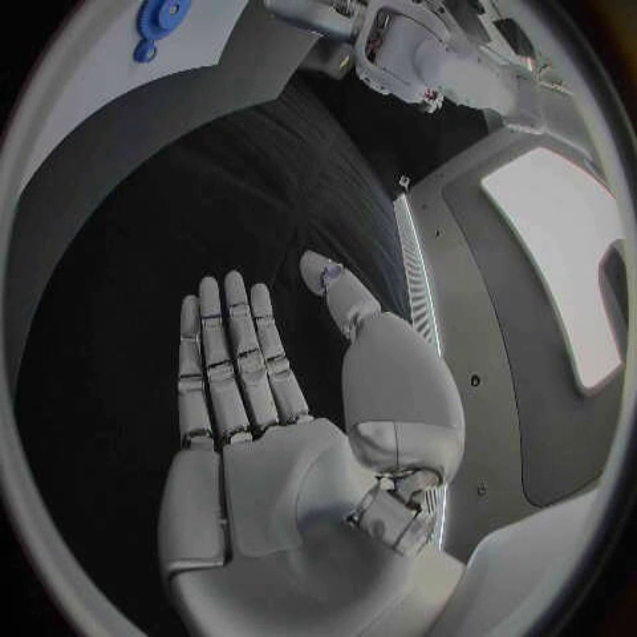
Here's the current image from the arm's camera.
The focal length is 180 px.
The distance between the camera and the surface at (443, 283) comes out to 1.58 metres.
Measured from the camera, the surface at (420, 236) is 2.09 metres away.
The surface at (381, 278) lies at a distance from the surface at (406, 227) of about 1.45 metres.
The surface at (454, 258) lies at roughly 1.55 metres from the camera.
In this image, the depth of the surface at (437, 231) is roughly 1.86 metres.
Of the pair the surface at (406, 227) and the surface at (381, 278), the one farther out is the surface at (406, 227).
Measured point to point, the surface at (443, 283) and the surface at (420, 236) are 0.78 metres apart.
